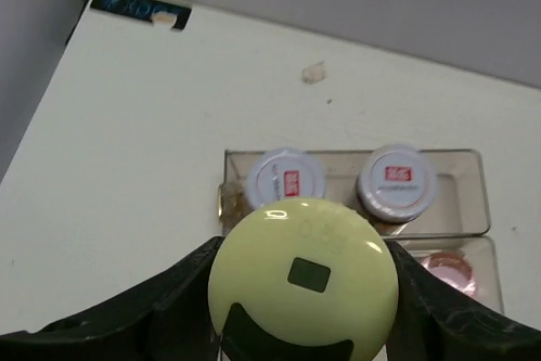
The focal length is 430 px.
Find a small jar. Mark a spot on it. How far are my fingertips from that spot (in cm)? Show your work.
Where the fingertips would meet: at (305, 249), depth ≈ 14.9 cm
Small jar: at (286, 172), depth ≈ 32.8 cm
Forward = object depth − fingertip depth = 32.8 − 14.9 = 17.9 cm
Right of the fingertips ≈ -2.1 cm
Down from the fingertips ≈ -3.9 cm
Total distance = √(forward² + right² + down²) = √(17.9² + (-2.1)² + (-3.9)²) = 18.4 cm
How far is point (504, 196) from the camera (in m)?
0.438
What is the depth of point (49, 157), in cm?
42.3
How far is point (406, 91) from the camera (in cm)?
46.5
